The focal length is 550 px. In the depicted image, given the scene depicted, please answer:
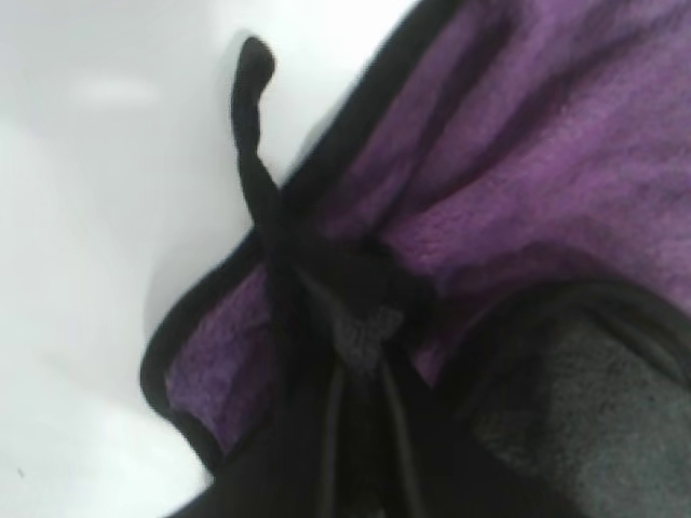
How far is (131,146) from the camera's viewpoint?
0.12 meters

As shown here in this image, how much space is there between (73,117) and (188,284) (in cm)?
4.4

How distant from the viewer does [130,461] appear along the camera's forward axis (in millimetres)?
138

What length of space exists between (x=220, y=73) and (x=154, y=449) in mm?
91

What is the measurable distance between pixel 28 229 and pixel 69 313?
0.070 feet

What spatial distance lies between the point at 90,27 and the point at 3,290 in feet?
0.21

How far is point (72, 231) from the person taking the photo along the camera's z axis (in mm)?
127

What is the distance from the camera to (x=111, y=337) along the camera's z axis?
131mm

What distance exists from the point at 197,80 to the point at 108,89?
1.9cm

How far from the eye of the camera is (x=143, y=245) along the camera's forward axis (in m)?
0.13

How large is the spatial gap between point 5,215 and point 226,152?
53 millimetres

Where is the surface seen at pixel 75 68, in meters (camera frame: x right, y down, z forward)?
(-0.059, -0.039, 0.121)

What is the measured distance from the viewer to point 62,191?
0.412ft

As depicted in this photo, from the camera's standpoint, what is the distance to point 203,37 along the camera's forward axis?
0.12 meters

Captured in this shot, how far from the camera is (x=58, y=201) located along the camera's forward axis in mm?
126

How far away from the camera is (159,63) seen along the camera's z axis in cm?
12.0

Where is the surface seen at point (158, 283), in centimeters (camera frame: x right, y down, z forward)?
(-4.5, 0.8, 13.0)

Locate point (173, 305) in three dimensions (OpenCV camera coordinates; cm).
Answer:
(-4.2, 1.4, 13.1)
